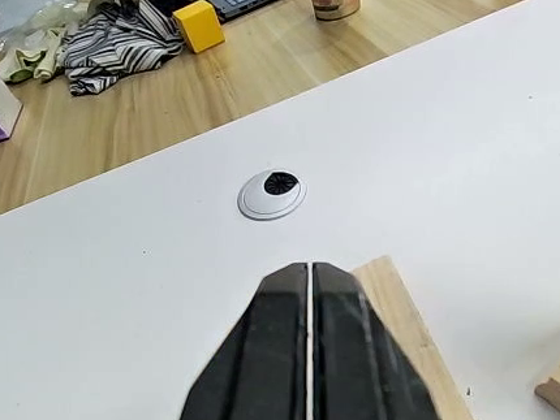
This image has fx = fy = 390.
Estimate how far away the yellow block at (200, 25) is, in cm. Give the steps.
True size ≈ 5.2 cm
Edge pixels: (182, 34), (217, 18)
Apparent size = √((217 - 182)² + (34 - 18)²) = 38 px
Depth = focal length · true size / apparent size = 390 · 5.2 / 38 = 53.4 cm
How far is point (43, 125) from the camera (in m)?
0.518
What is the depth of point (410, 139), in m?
0.338
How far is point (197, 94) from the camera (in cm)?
48.1
